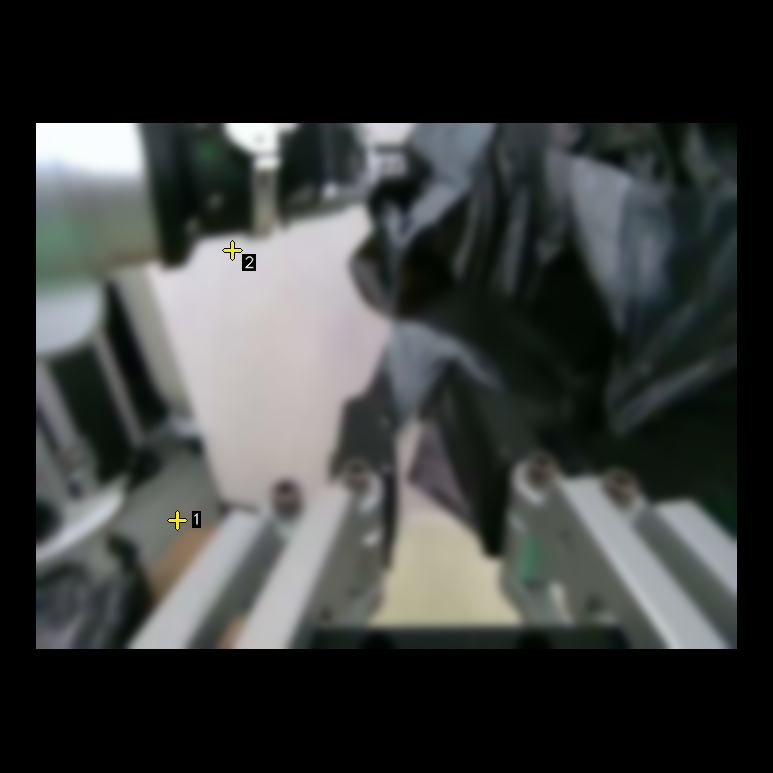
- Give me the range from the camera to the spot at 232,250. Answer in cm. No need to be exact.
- 61 cm
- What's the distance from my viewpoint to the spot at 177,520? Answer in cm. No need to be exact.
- 96 cm
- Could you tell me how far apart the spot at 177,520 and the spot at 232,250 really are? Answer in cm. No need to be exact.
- 64 cm
